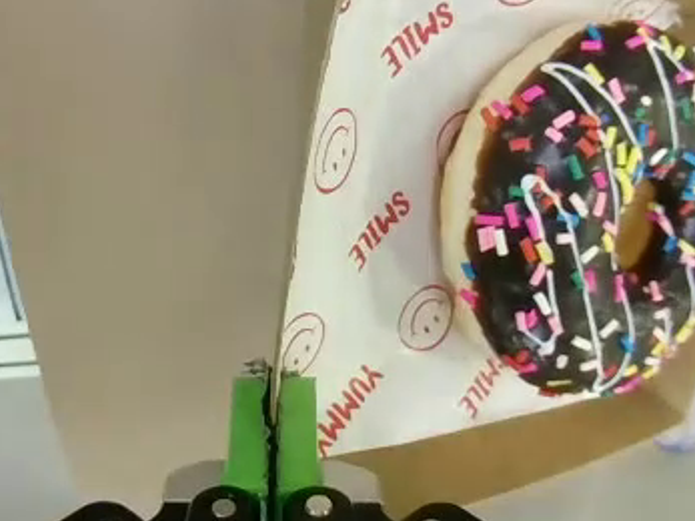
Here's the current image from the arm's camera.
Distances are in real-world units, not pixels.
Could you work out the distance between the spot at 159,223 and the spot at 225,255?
0.048m.
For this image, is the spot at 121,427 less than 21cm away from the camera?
No.
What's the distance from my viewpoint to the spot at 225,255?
0.472m.
